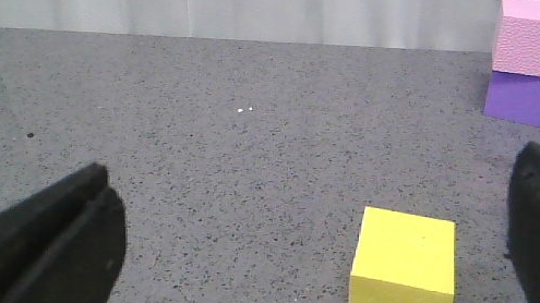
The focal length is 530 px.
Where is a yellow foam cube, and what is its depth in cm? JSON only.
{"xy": [403, 270], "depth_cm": 31.6}
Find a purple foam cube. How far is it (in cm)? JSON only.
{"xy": [517, 96], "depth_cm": 56.2}
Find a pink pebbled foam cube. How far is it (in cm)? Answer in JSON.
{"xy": [531, 27], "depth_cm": 51.9}
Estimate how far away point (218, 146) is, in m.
0.523
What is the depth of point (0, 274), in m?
0.064
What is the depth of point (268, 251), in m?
0.408
